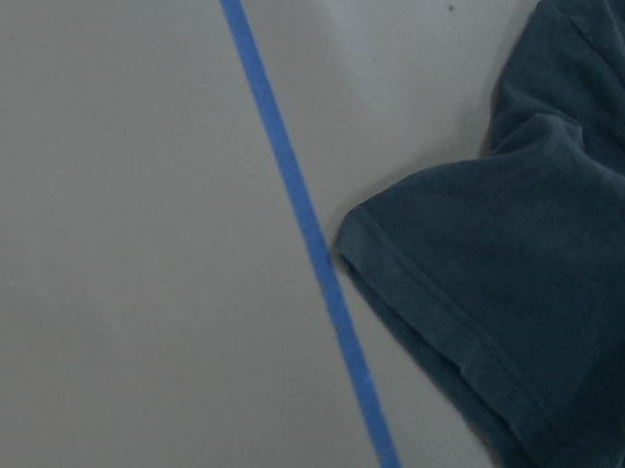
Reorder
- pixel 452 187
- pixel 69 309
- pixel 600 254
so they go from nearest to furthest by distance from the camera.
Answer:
1. pixel 69 309
2. pixel 452 187
3. pixel 600 254

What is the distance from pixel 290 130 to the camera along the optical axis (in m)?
0.290

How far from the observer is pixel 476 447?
0.960ft

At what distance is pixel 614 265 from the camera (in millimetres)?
324

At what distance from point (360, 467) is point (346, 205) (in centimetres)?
12.5

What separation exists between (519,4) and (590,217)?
5.12 inches

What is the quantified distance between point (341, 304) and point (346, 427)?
0.058 meters

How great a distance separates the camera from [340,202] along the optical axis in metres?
0.293

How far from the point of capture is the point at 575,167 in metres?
0.309

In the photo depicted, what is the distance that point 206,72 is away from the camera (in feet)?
0.930

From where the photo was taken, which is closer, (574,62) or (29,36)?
(29,36)

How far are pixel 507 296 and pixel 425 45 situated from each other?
142 millimetres

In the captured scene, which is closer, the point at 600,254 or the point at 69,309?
the point at 69,309

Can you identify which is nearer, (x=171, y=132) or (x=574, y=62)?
(x=171, y=132)

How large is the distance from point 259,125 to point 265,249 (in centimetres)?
6.2

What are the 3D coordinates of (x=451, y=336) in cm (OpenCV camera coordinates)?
(7.0, 5.2, 29.5)

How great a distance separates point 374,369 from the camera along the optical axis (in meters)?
0.285

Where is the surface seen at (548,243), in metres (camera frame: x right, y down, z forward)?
(0.126, 0.005, 0.313)

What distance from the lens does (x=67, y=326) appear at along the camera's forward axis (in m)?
0.253

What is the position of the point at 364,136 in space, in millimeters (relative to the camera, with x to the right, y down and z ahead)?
(27, -51, 301)

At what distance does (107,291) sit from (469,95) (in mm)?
216

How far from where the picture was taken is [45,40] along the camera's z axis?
0.874ft

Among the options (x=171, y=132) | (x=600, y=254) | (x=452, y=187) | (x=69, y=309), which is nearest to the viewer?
(x=69, y=309)
